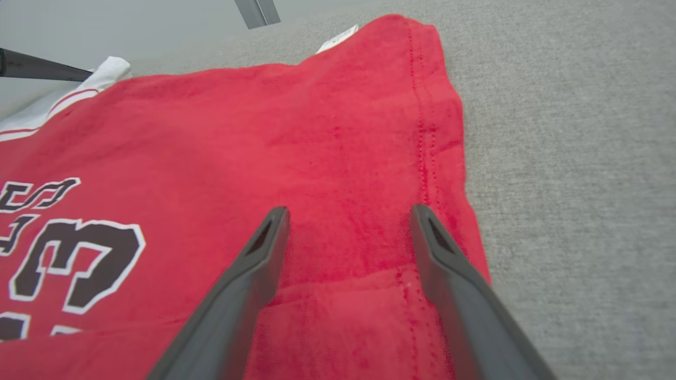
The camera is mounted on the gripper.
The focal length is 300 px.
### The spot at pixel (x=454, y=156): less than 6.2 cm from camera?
no

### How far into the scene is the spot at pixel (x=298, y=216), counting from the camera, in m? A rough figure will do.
0.12 m

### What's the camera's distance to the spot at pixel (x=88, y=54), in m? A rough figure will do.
0.71 m

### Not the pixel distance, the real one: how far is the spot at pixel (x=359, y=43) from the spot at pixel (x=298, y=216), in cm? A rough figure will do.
11 cm

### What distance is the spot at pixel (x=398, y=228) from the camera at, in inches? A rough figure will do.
4 in

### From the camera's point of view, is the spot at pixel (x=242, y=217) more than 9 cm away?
yes

